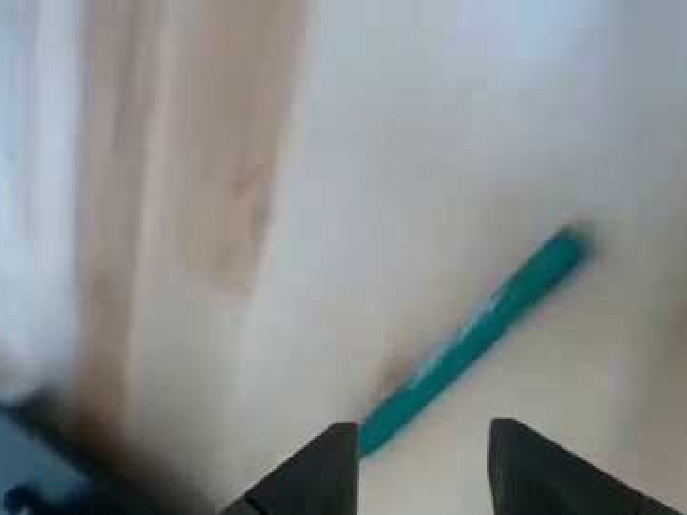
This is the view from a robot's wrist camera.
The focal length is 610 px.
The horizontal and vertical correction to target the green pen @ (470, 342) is 12 mm right and 9 mm up.
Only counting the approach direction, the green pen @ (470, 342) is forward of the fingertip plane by 33 mm.
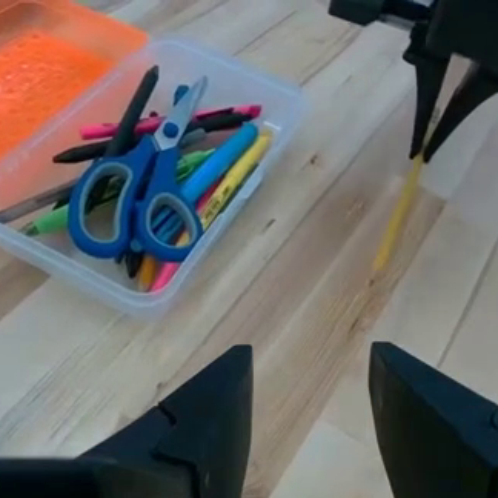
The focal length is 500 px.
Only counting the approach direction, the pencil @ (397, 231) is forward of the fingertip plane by 247 mm.
